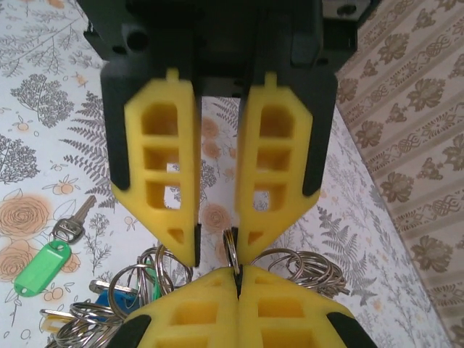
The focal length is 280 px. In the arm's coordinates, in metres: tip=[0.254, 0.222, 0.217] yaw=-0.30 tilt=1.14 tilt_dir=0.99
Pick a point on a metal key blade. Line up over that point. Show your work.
Metal key blade: at (80, 217)
Going straight down, the gripper lands at: (109, 340)
Gap right in the picture ≈ -0.051 m
Gap up in the picture ≈ 0.101 m
Picture right, in the arm's axes = (cos(yaw), sin(yaw)) = (cos(-0.30), sin(-0.30)) = (0.955, -0.296)
Picture up, in the arm's axes = (-sin(yaw), cos(yaw)) = (0.296, 0.955)
Move = gap right · picture right + gap up · picture up = -0.051 · (0.955, -0.296) + 0.101 · (0.296, 0.955) = (-0.019, 0.112) m
New position = tip + move = (0.254, 0.222) + (-0.019, 0.112) = (0.235, 0.334) m
Distance to move = √((-0.019)² + 0.112²) = 0.114 m
Lined up already (within 0.02 m)? 0.114 ≥ 0.02, so no
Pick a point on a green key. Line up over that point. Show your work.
Green key: at (38, 275)
Going straight down, the gripper lands at: (109, 340)
Gap right in the picture ≈ -0.068 m
Gap up in the picture ≈ 0.044 m
Picture right, in the arm's axes = (cos(yaw), sin(yaw)) = (cos(-0.30), sin(-0.30)) = (0.955, -0.296)
Picture up, in the arm's axes = (-sin(yaw), cos(yaw)) = (0.296, 0.955)
Move = gap right · picture right + gap up · picture up = -0.068 · (0.955, -0.296) + 0.044 · (0.296, 0.955) = (-0.052, 0.062) m
New position = tip + move = (0.254, 0.222) + (-0.052, 0.062) = (0.202, 0.284) m
Distance to move = √((-0.052)² + 0.062²) = 0.081 m
Lined up already (within 0.02 m)? 0.081 ≥ 0.02, so no
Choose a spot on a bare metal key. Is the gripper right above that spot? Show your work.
Bare metal key: at (68, 230)
Going straight down, the gripper lands at: (109, 340)
Gap right in the picture ≈ -0.057 m
Gap up in the picture ≈ 0.086 m
Picture right, in the arm's axes = (cos(yaw), sin(yaw)) = (cos(-0.30), sin(-0.30)) = (0.955, -0.296)
Picture up, in the arm's axes = (-sin(yaw), cos(yaw)) = (0.296, 0.955)
Move = gap right · picture right + gap up · picture up = -0.057 · (0.955, -0.296) + 0.086 · (0.296, 0.955) = (-0.029, 0.099) m
New position = tip + move = (0.254, 0.222) + (-0.029, 0.099) = (0.225, 0.321) m
Distance to move = √((-0.029)² + 0.099²) = 0.103 m
Lined up (within 0.02 m)? 0.103 ≥ 0.02, so no
